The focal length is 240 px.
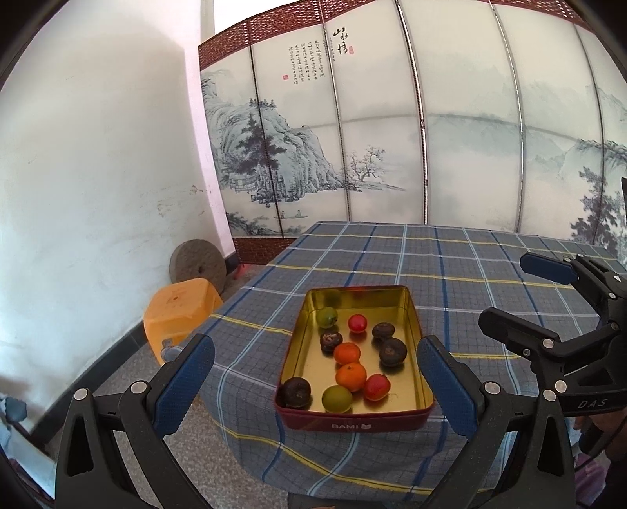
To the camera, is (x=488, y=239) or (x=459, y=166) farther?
(x=459, y=166)

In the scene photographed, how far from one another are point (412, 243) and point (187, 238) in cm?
151.5

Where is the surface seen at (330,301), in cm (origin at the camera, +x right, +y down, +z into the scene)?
(2.8, 6.4, 42.2)

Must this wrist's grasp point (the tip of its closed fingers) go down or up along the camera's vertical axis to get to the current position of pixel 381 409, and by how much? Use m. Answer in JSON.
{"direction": "down", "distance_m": 0.139}

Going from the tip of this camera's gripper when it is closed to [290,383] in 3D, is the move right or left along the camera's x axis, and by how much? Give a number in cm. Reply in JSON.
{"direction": "left", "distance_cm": 2.9}

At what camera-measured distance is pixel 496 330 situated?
103 millimetres

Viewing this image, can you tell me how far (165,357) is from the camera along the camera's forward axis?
0.402 m

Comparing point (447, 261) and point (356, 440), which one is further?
point (447, 261)

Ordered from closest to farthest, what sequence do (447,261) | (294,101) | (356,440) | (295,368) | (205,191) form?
(356,440) → (295,368) → (447,261) → (294,101) → (205,191)

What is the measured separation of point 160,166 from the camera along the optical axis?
126.8cm

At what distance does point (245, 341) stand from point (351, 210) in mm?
1136

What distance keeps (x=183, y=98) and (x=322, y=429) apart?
6.644 ft

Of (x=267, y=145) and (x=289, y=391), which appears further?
(x=267, y=145)

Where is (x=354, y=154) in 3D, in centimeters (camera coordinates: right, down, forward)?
(21.5, -59.7, 118.8)

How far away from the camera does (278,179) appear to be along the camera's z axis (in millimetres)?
1463

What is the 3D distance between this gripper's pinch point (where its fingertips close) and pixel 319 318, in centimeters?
25.6

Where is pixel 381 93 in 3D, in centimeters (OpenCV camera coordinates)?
(32.1, -81.9, 89.9)

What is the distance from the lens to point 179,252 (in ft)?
4.730

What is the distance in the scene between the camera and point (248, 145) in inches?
55.49

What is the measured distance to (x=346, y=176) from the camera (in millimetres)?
1292

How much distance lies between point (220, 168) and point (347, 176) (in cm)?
94.4

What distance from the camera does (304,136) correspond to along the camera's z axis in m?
1.264

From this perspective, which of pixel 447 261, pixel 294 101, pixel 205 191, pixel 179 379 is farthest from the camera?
pixel 205 191

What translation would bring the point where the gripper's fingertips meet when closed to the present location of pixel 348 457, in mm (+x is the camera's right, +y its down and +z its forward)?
(42, 200, 94)

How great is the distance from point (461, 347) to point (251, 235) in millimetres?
1672

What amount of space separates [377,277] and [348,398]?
1.017 feet

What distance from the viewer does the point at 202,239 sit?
5.311 ft
